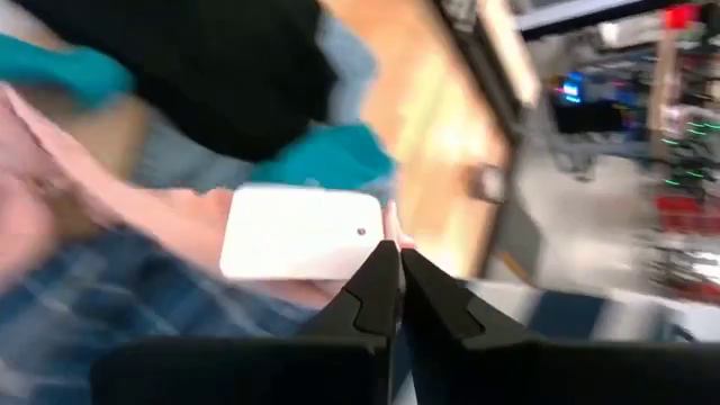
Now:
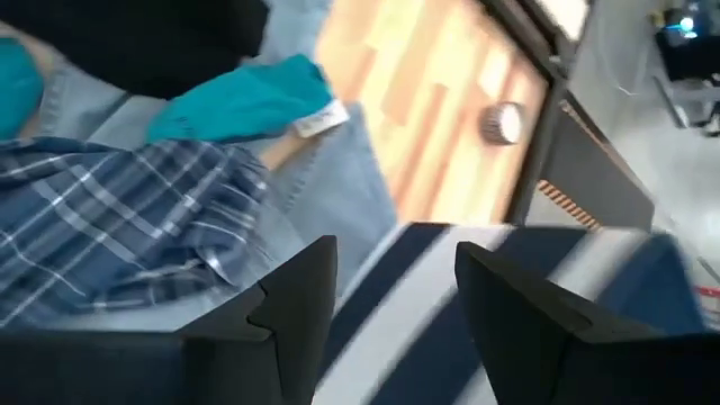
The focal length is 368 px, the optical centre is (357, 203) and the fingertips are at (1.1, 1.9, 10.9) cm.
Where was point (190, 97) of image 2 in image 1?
[293, 163]
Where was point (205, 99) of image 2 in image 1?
[305, 165]
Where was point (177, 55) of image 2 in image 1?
[267, 118]
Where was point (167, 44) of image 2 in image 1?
[261, 107]
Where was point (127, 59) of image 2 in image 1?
[227, 121]
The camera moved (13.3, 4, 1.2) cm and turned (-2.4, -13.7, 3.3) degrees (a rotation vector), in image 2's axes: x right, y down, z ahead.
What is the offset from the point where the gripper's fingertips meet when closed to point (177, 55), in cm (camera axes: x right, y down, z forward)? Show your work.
Match in image 1: (267, 118)
Lens distortion: small
With the camera's turn undone = (267, 118) rotated by (2.4, 13.7, -3.3) degrees = (351, 107)
Parallax in x = 351 - 177 = 174 px
Pixels from centre = 351 - 357 = -6 px
Depth = (focal length × move right - pixels from centre × move ahead) / parallax = (368 × 13.3 - (-6) × 1.2) / 174 = (4894.4 - (-7.2)) / 174 = 4901.6 / 174 = 28.2 cm
Right of the camera ≈ -14.0 cm
Down from the camera ≈ -11.5 cm
Offset = (right, down, depth) - fingertips = (-14.0, -11.5, 28.2) - (1.1, 1.9, 10.9) = (-15.1, -13.4, 17.3) cm
Between the fingers? no
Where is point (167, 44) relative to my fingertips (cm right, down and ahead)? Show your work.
Match in image 1: (261, 107)
Lens distortion: small
With the camera's turn undone = (261, 107) rotated by (2.4, 13.7, -3.3) degrees = (345, 97)
Parallax in x = 345 - 167 = 178 px
Pixels from centre = 345 - 357 = -12 px
Depth = (focal length × move right - pixels from centre × move ahead) / parallax = (368 × 13.3 - (-12) × 1.2) / 178 = (4894.4 - (-14.4)) / 178 = 4908.8 / 178 = 27.6 cm
Right of the camera ≈ -14.5 cm
Down from the camera ≈ -12.0 cm
Offset = (right, down, depth) - fingertips = (-14.5, -12.0, 27.6) - (1.1, 1.9, 10.9) = (-15.6, -13.9, 16.7) cm
Between the fingers? no
